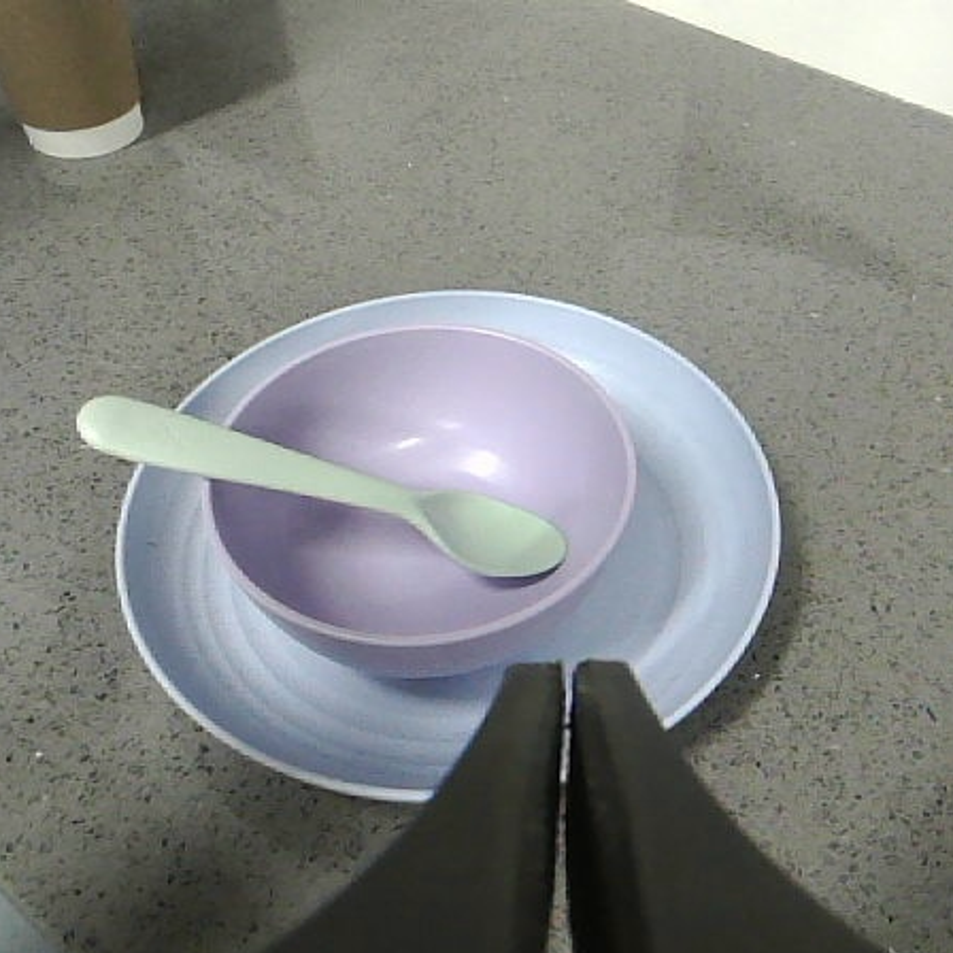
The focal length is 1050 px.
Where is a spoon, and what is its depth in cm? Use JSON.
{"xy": [494, 537], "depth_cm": 36.6}
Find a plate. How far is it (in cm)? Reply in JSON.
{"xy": [673, 607], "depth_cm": 37.0}
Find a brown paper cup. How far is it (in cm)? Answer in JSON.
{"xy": [58, 54], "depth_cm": 51.1}
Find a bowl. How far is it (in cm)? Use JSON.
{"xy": [424, 405], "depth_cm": 39.1}
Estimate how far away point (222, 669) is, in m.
0.335
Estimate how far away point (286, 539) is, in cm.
36.1
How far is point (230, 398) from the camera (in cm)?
40.1
